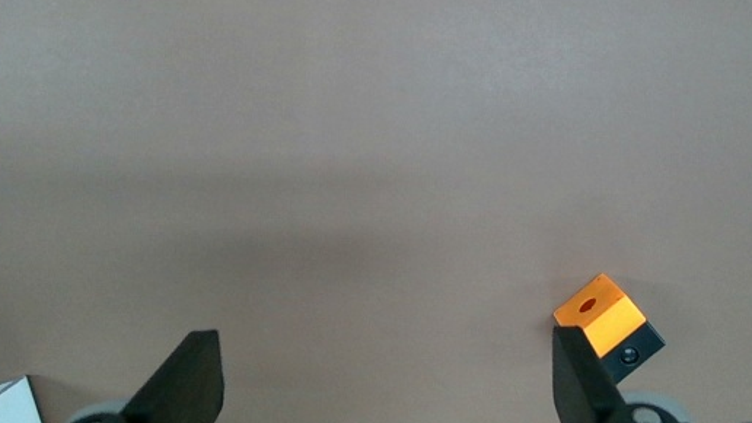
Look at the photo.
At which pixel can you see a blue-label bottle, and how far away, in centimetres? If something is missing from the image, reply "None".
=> None
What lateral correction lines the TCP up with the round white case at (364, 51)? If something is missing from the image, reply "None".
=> None
how far is the orange square block at (604, 318) off the gripper centerline, left or right? If something is missing from the image, reply "None".
=> 18.9 cm right
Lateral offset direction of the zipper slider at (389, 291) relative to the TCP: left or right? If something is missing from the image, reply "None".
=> None
